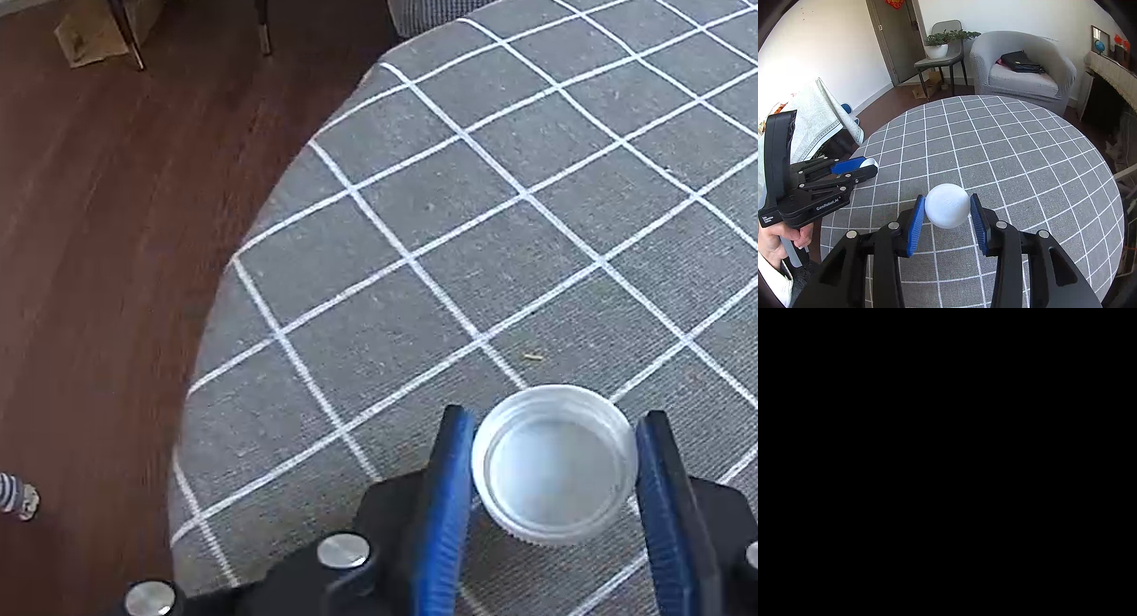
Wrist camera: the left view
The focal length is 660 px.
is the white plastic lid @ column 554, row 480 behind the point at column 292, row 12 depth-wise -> no
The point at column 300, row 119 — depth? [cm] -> 107.1 centimetres
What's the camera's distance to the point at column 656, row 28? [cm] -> 23.1 centimetres
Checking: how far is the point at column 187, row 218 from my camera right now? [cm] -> 97.4 centimetres
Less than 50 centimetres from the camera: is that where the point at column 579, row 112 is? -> yes
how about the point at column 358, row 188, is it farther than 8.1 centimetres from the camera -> yes
